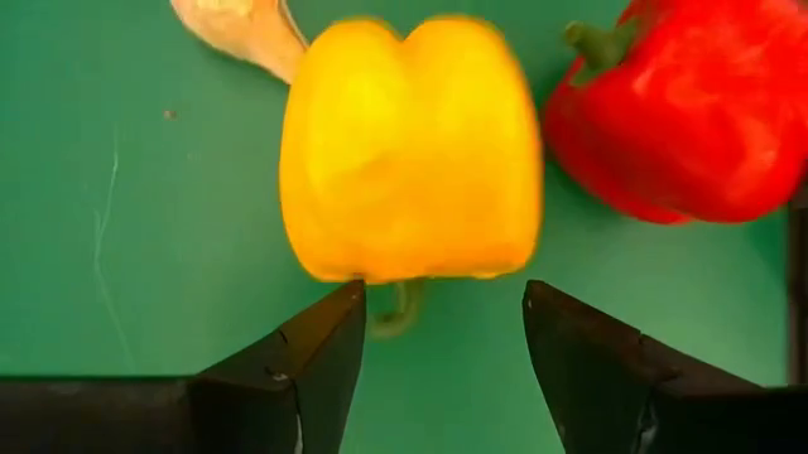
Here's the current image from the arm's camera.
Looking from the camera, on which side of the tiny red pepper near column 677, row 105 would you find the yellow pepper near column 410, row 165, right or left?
Left.
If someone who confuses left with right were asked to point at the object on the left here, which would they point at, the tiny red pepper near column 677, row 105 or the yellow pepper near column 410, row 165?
The tiny red pepper.
